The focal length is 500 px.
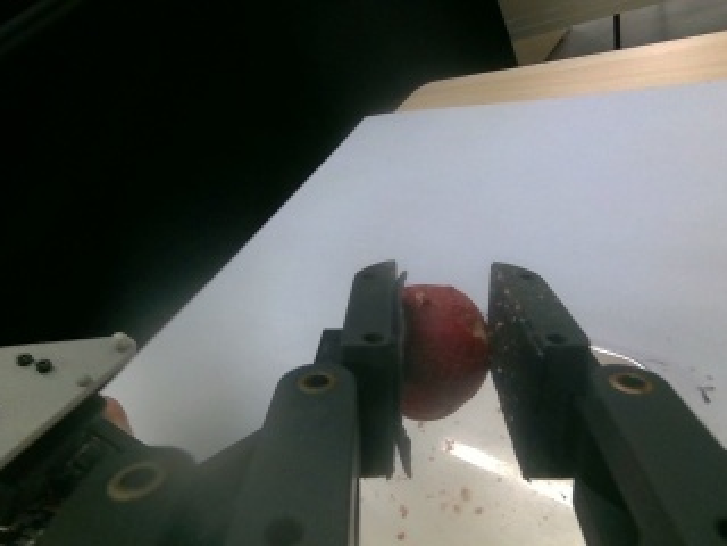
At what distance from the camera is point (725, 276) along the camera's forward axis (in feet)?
0.719

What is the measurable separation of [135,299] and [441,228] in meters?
0.881

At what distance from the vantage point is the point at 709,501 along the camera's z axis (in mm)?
45

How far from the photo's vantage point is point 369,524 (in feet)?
0.773

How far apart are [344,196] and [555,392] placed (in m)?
0.450

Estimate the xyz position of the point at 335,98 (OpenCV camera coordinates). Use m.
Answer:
(-0.062, -0.391, 1.117)

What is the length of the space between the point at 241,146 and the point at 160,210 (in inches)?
8.55

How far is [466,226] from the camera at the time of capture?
0.359m

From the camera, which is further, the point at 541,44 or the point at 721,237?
the point at 541,44

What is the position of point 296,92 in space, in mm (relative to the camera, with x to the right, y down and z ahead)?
(-145, -396, 1093)

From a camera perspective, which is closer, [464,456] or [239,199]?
[464,456]

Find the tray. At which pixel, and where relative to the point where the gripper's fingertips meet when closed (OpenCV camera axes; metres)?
[487, 483], offset (0.038, 0.087, 0.104)

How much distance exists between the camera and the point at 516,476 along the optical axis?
210 millimetres

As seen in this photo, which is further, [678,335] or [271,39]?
[271,39]

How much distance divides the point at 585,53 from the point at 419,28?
838mm

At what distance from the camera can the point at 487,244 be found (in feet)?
1.090

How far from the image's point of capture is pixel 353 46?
1.101 m

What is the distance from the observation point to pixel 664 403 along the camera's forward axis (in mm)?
60
